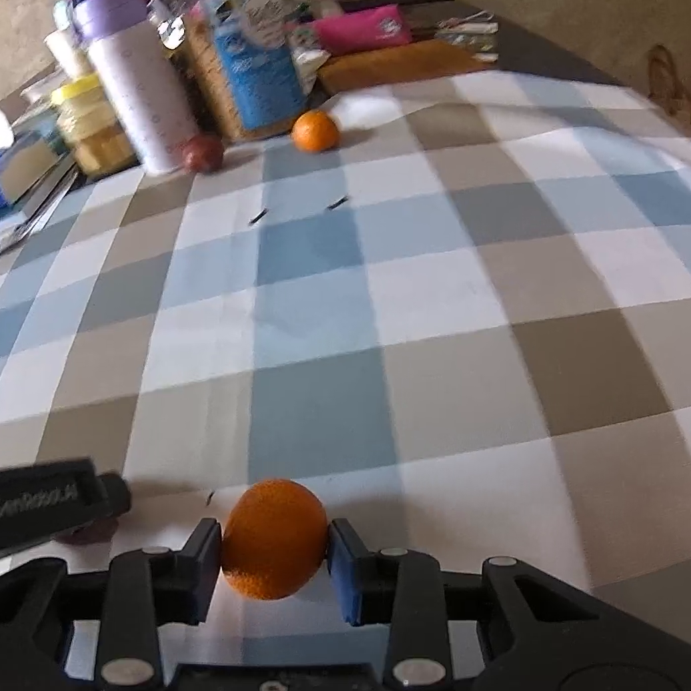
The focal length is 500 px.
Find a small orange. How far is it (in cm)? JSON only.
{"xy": [274, 538], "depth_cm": 12.8}
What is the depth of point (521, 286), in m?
0.227
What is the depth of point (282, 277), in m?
0.279
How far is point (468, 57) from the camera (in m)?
0.400
